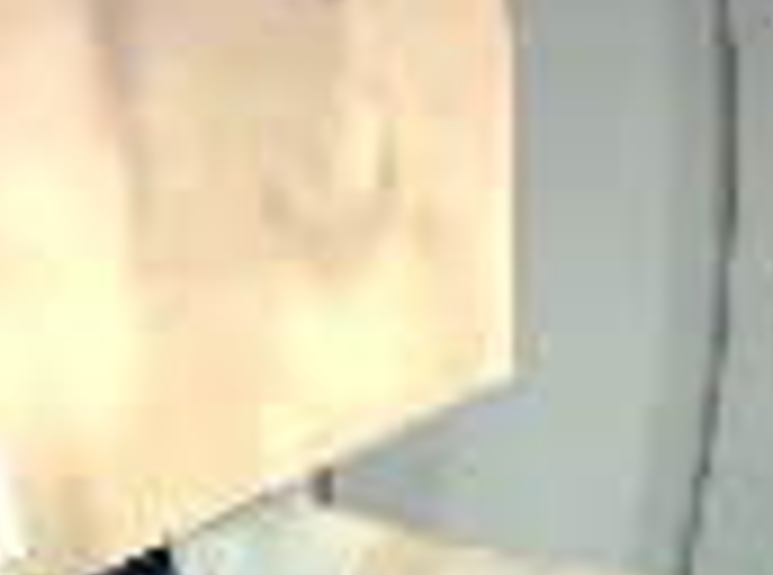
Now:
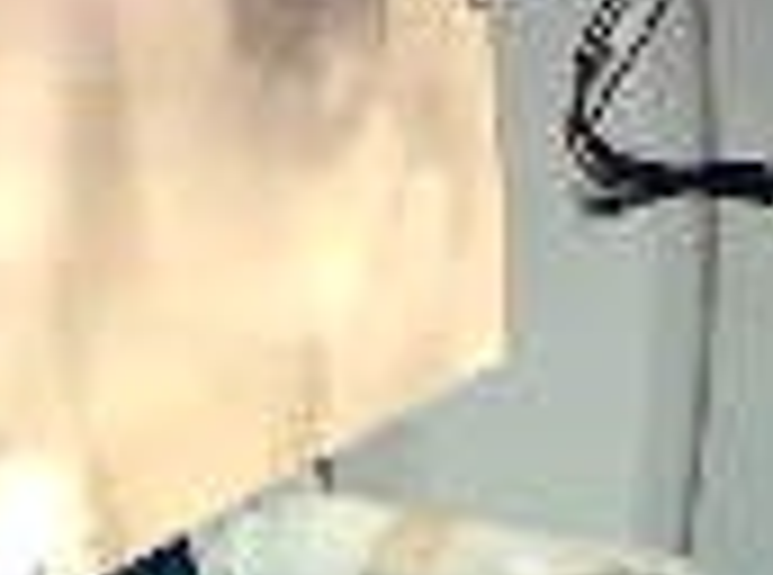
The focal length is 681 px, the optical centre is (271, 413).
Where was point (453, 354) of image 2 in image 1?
[460, 369]
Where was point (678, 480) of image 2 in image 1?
[682, 506]
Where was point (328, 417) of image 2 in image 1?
[329, 428]
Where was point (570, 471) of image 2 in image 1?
[573, 492]
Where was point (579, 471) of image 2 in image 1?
[582, 492]
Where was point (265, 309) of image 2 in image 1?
[267, 310]
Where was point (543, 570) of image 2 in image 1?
out of view
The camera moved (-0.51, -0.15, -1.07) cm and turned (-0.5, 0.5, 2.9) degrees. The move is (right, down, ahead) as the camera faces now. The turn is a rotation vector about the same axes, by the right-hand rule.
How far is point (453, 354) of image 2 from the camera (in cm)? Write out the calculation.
In image 1: (460, 369)
Lens distortion: small
Corrected for the turn = (460, 369) rotated by (0.5, -0.5, -2.9) degrees = (451, 354)
Parallax in x = 451 - 453 = -2 px, too small to triangulate
Depth by eye ≈ 63.6 cm
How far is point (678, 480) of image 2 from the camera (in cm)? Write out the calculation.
In image 1: (682, 506)
Lens distortion: too large to triangulate
Depth by eye ≈ 110.3 cm
